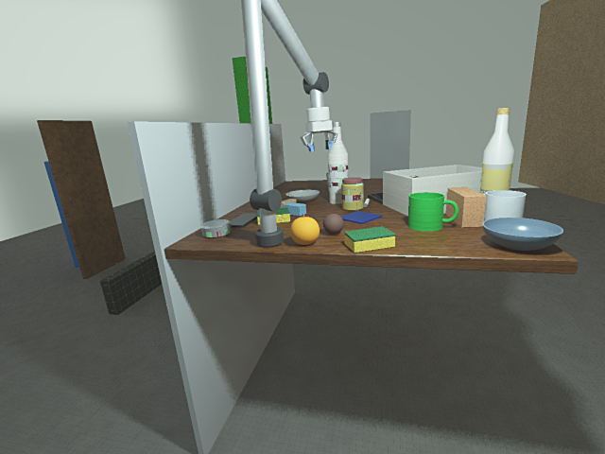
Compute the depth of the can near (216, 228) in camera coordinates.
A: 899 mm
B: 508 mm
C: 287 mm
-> A
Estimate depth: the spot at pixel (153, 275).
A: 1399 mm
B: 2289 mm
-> B
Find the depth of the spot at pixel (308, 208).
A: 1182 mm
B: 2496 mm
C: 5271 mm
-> A
